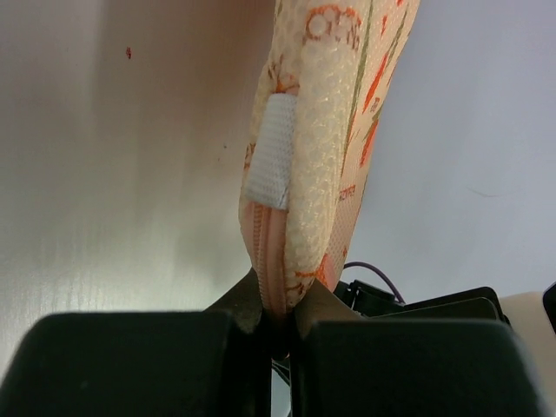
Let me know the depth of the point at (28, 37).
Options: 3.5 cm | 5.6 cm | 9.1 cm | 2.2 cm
9.1 cm
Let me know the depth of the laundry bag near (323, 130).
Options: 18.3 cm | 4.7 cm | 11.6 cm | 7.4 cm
7.4 cm
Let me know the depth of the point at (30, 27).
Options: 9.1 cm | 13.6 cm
9.1 cm
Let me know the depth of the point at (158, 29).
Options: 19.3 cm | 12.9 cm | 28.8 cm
12.9 cm
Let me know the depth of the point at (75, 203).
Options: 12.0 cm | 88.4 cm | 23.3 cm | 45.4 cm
12.0 cm
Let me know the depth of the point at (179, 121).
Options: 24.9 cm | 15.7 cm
15.7 cm
